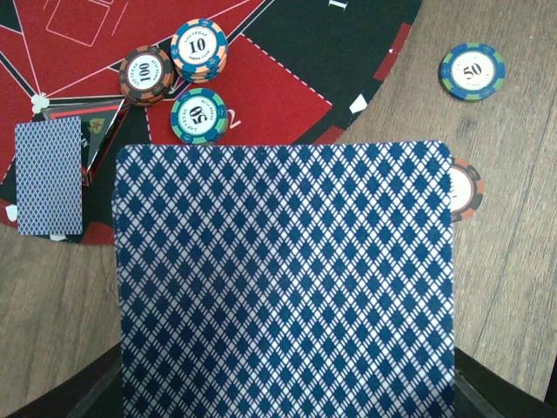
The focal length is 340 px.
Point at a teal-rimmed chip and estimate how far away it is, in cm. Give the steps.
Position in the image: (473, 71)
Opposite edges: (451, 93), (494, 49)
Apparent size = √((494 - 451)² + (93 - 49)²) = 62 px
True size ≈ 4.1 cm
Distance = focal length · true size / apparent size = 340 · 4.1 / 62 = 22.5 cm
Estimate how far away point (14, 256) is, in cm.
25.9
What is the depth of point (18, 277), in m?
0.257
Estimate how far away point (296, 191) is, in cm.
6.3
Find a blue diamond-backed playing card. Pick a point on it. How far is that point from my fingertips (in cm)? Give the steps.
Where the fingertips would meet: at (284, 336), depth ≈ 9.5 cm
Blue diamond-backed playing card: at (285, 272), depth ≈ 6.2 cm
Forward = object depth - fingertip depth = 6.2 - 9.5 = -3.3 cm
Right of the fingertips ≈ 0.0 cm
Down from the fingertips ≈ -2.4 cm
Straight-line distance = √(forward² + right² + down²) = √((-3.3)² + 0.0² + (-2.4)²) = 4.1 cm
